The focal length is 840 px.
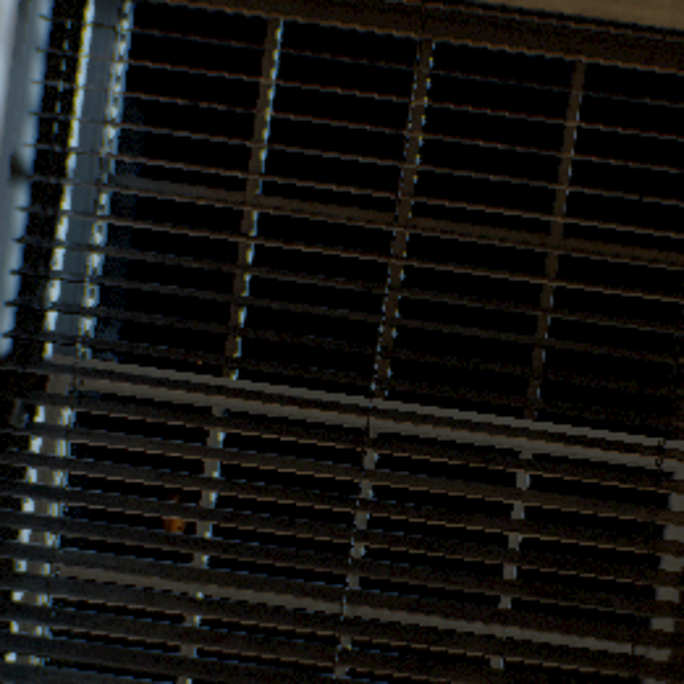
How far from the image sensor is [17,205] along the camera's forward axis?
56.1 inches

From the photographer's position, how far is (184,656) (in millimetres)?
1347

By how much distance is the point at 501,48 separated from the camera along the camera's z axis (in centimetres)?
133

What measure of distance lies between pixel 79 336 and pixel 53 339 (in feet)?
0.16

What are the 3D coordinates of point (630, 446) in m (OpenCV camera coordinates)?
(0.46, 0.17, 1.27)

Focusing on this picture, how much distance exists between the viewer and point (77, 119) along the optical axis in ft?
4.62

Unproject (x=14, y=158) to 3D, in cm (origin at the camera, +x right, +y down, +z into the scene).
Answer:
(-49, -27, 141)

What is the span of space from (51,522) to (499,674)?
2.47ft

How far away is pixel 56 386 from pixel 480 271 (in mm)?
720

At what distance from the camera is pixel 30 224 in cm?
146

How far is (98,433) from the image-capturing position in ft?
4.57

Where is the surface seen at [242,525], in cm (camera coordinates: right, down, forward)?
(-15, 29, 132)

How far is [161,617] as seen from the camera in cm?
1606

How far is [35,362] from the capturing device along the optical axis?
142 cm

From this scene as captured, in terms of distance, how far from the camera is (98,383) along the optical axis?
4.74 ft
